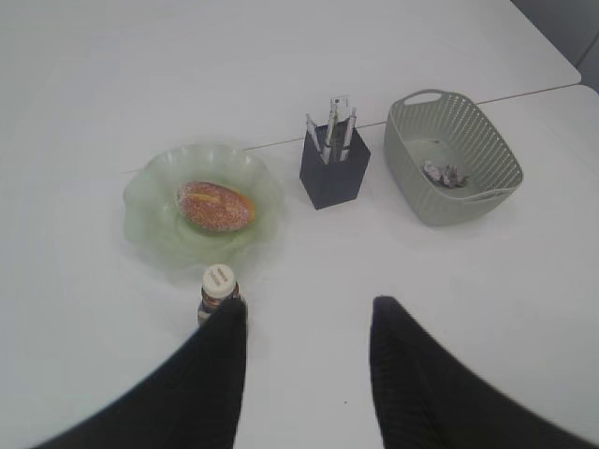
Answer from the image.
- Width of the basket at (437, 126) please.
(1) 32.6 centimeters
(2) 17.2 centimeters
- 2
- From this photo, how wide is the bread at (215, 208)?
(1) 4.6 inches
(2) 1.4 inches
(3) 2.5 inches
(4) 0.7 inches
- 3
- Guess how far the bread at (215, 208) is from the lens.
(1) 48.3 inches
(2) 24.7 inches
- 2
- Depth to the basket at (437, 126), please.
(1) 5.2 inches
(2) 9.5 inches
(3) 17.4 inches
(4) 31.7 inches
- 4
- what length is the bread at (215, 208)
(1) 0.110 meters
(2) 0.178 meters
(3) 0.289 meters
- 1
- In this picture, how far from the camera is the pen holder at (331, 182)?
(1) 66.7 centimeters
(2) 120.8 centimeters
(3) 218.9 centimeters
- 1
